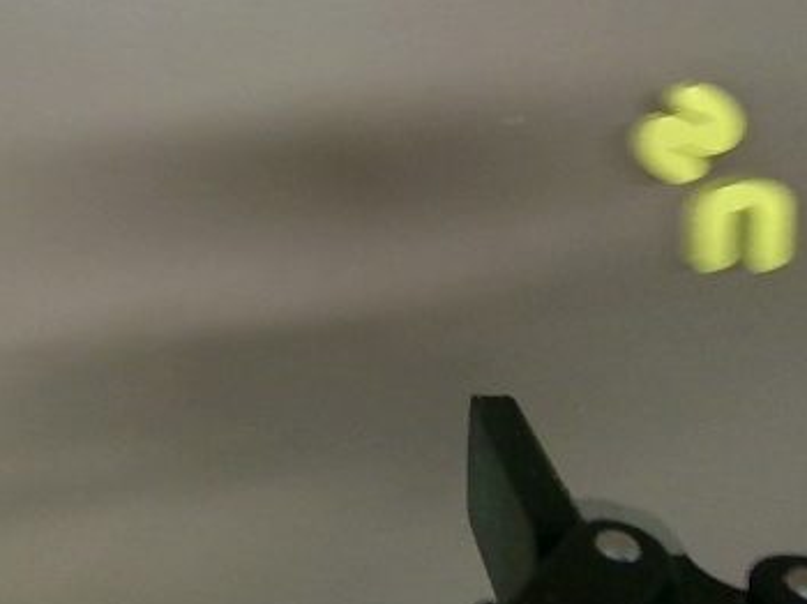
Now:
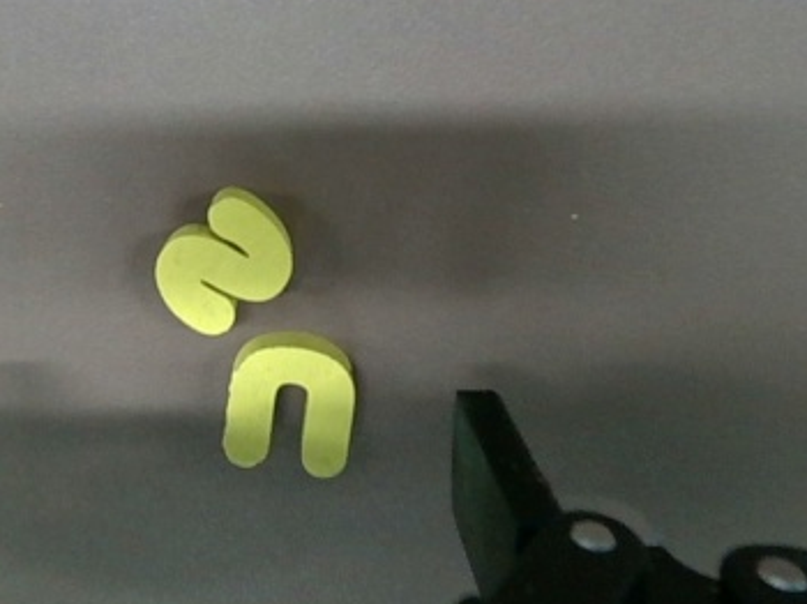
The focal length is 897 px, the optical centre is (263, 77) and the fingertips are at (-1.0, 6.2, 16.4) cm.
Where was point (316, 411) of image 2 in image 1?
[767, 224]
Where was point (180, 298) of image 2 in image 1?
[655, 162]
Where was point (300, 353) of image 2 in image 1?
[752, 186]
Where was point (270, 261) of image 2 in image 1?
[725, 125]
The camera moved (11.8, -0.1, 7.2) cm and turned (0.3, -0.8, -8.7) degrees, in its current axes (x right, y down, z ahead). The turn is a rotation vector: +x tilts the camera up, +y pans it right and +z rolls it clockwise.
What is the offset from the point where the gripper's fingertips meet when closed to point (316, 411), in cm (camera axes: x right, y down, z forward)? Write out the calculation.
Match in image 1: (767, 224)
Lens distortion: small
With the camera's turn undone = (767, 224) rotated by (-0.3, 0.8, 8.7) degrees = (755, 306)
Disparity in x = 755 - 316 = 439 px
Pixels from centre = 755 - 263 = 492 px
Depth = (focal length * move right - pixels from centre * move ahead) / disparity = (897 * 11.8 - 492 * 7.2) / 439 = (10584.6 - 3542.4) / 439 = 7042.2 / 439 = 16.0 cm
Right of the camera = (x - centre x) * depth / focal length = (316 - 263) * 16.0 / 897 = 0.9 cm
Down from the camera = (y - centre y) * depth / focal length = (411 - 77) * 16.0 / 897 = 6.0 cm
From the fingertips = (right, down, depth) - fingertips = (0.9, 6.0, 16.0) - (-1.0, 6.2, 16.4) = (1.9, -0.2, -0.4) cm
Between the fingers? maybe
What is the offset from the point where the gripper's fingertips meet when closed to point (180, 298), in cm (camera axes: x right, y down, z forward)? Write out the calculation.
Match in image 1: (655, 162)
Lens distortion: small
With the camera's turn undone = (655, 162) rotated by (-0.3, 0.8, 8.7) degrees = (652, 227)
Disparity in x = 652 - 180 = 472 px
Pixels from centre = 652 - 263 = 389 px
Depth = (focal length * move right - pixels from centre * move ahead) / disparity = (897 * 11.8 - 389 * 7.2) / 472 = (10584.6 - 2800.8) / 472 = 7783.8 / 472 = 16.5 cm
Right of the camera = (x - centre x) * depth / focal length = (180 - 263) * 16.5 / 897 = -1.5 cm
Down from the camera = (y - centre y) * depth / focal length = (298 - 77) * 16.5 / 897 = 4.1 cm
From the fingertips = (right, down, depth) - fingertips = (-1.5, 4.1, 16.5) - (-1.0, 6.2, 16.4) = (-0.5, -2.1, 0.1) cm
Between the fingers? no
